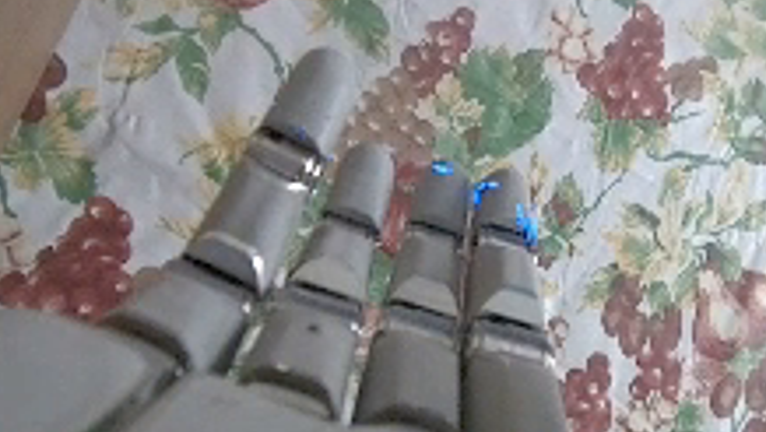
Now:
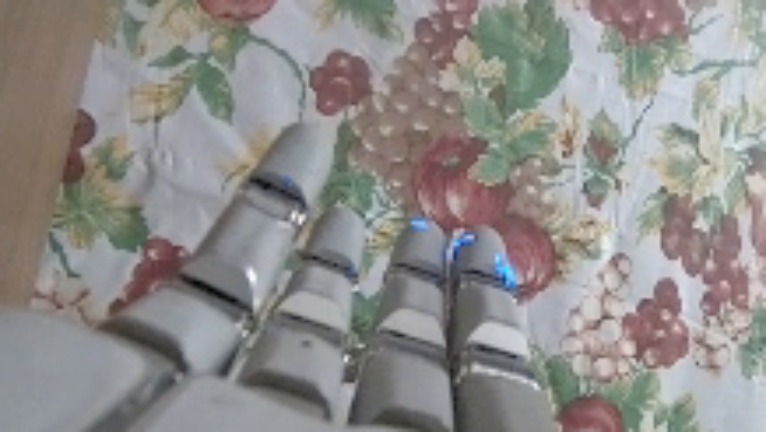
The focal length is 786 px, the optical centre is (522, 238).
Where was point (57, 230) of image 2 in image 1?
[5, 165]
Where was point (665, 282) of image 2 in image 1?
[598, 357]
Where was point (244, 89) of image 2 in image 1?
[222, 72]
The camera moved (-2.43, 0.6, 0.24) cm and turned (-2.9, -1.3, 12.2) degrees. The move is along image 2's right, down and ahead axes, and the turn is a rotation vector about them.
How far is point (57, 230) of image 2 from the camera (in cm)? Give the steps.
Same point in image 1: (5, 165)
Lens distortion: small
Corrected for the turn = (5, 165) rotated by (2.9, 1.3, -12.2) degrees = (21, 234)
Shift in x = 21 - 57 = -36 px
Pixels from centre = 21 - 522 = -501 px
Depth = (focal length * move right - pixels from centre * move ahead) / shift = (786 * (-2.43) - (-501) * 0.24) / (-36) = (-1909.98 - (-120.24)) / (-36) = -1789.74 / (-36) = 49.7 cm
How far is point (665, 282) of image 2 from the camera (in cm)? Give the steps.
Same point in image 1: (598, 357)
Lens distortion: small, but non-square pixels can throw off triangulation
Depth by eye ≈ 60.2 cm
